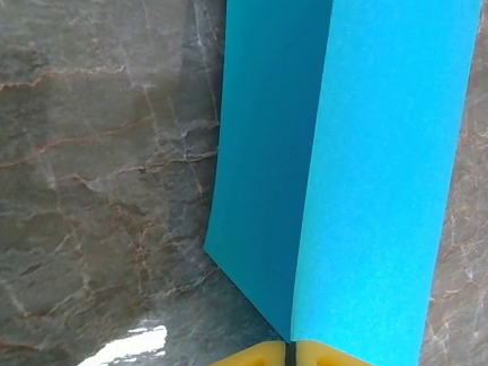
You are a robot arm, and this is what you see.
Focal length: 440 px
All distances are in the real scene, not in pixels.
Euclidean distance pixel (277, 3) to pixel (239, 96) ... 2.1 centimeters.
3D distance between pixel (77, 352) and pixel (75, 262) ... 2.1 centimeters.
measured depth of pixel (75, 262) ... 9.5 centimeters.
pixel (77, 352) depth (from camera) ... 9.8 centimeters.
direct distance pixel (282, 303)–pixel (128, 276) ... 3.6 centimeters.
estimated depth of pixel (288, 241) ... 8.9 centimeters.
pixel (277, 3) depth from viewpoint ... 9.0 centimeters.
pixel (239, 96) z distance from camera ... 9.9 centimeters.
